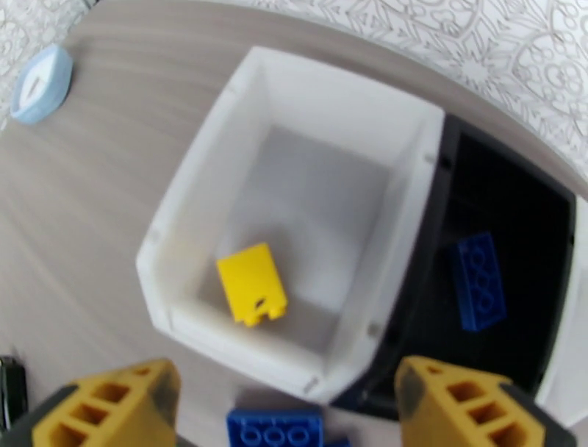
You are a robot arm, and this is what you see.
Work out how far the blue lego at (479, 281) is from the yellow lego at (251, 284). 156 millimetres
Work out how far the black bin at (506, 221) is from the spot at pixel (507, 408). 194 millimetres
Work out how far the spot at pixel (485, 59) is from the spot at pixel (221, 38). 265 millimetres
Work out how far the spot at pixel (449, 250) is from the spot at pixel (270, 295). 130 millimetres
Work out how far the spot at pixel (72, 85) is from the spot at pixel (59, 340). 289 millimetres
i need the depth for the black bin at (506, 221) 197 millimetres
